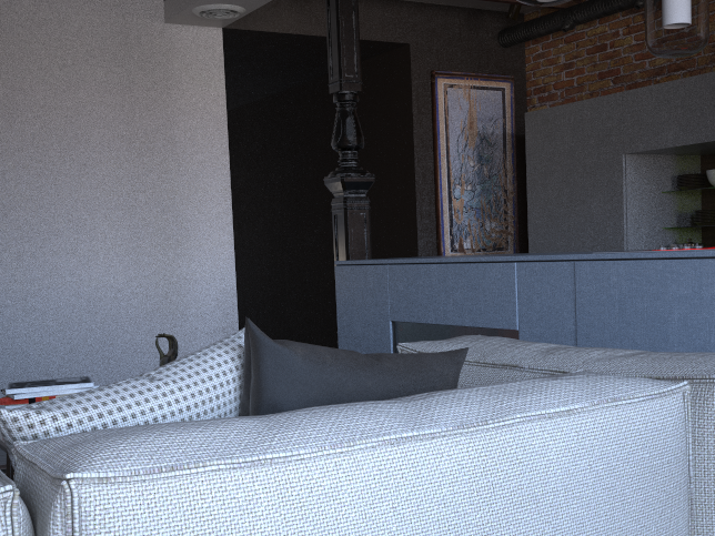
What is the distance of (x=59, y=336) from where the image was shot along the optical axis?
6183 millimetres

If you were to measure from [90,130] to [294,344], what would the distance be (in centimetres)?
508

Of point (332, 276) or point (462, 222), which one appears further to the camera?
point (332, 276)

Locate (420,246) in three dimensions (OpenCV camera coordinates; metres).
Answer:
(0.48, -0.16, 7.55)

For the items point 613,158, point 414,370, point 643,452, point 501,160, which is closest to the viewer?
point 643,452

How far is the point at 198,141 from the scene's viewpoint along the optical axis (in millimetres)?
6657

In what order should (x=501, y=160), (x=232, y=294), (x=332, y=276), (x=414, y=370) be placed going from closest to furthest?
(x=414, y=370) → (x=232, y=294) → (x=501, y=160) → (x=332, y=276)

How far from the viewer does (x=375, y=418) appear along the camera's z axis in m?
1.36

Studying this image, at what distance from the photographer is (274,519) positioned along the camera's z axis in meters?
1.19

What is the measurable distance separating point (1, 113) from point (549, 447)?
5342 mm

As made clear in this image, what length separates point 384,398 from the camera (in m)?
1.63

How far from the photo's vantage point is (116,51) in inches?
252

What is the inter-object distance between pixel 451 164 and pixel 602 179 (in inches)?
60.4

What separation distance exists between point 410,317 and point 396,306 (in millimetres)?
114

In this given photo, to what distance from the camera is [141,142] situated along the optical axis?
255 inches

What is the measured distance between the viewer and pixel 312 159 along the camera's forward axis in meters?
8.95

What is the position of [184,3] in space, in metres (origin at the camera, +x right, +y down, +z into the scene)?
(-1.06, -1.62, 6.23)

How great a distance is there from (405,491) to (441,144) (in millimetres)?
6438

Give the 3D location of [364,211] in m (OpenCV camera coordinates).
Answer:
(0.04, -0.29, 5.04)

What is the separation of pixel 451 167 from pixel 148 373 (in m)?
6.25

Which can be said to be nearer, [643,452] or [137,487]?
[137,487]

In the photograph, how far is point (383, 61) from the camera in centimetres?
784

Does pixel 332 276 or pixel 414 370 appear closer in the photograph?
pixel 414 370
